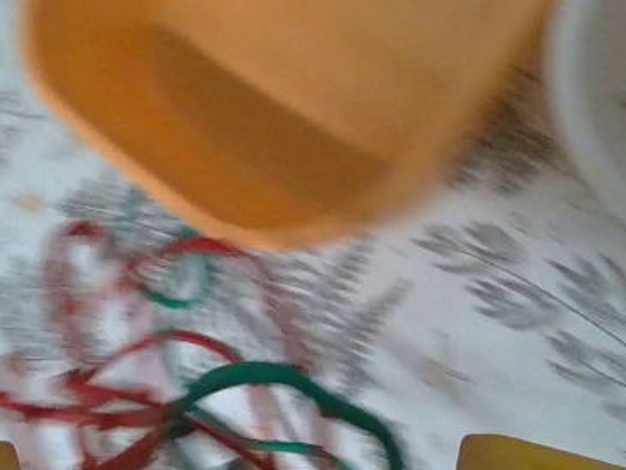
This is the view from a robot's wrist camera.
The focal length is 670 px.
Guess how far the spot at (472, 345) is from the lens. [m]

0.218 m.

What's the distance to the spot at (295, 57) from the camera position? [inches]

9.8 in.

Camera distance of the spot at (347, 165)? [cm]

23.6 cm.

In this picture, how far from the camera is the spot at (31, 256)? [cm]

29.1 cm.

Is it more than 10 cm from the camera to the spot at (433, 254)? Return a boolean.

True

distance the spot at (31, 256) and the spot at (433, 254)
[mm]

178 mm.

